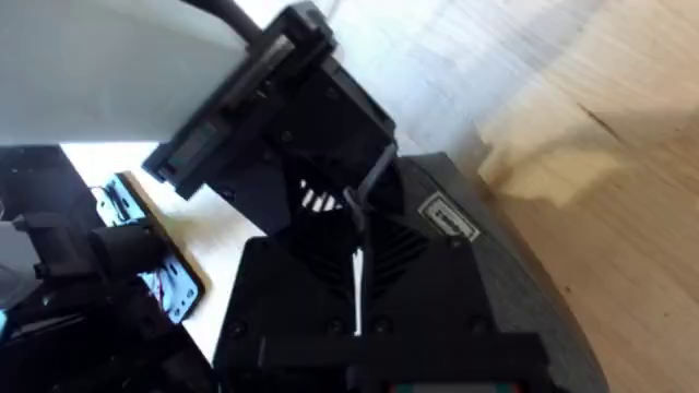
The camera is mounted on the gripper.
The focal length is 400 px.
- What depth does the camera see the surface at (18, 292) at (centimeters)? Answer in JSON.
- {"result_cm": 33.0}
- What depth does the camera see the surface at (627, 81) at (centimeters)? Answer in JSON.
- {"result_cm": 24.6}
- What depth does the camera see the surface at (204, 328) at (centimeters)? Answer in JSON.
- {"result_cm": 46.4}
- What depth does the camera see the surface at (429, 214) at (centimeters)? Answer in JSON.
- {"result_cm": 22.6}
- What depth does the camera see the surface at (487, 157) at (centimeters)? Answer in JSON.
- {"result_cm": 29.0}
